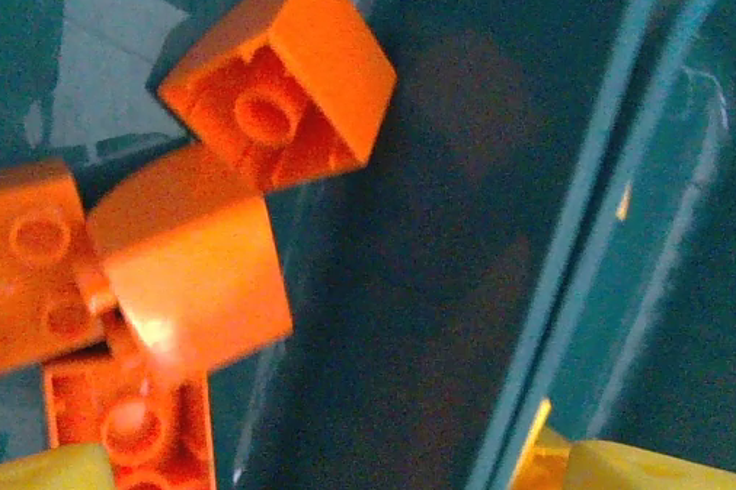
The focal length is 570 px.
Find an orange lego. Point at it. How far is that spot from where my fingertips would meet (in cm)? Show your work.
Where the fingertips would meet: pixel (338, 472), depth ≈ 9.3 cm
Orange lego: pixel (285, 87), depth ≈ 11.0 cm
Forward = object depth − fingertip depth = 11.0 − 9.3 = 1.7 cm
Right of the fingertips ≈ -1.0 cm
Down from the fingertips ≈ -6.8 cm
Straight-line distance = √(forward² + right² + down²) = √(1.7² + (-1.0)² + (-6.8)²) = 7.1 cm
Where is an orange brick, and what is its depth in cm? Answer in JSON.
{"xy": [182, 239], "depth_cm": 9.7}
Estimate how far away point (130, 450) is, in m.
0.12
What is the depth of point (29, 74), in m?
0.11
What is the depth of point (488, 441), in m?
0.11
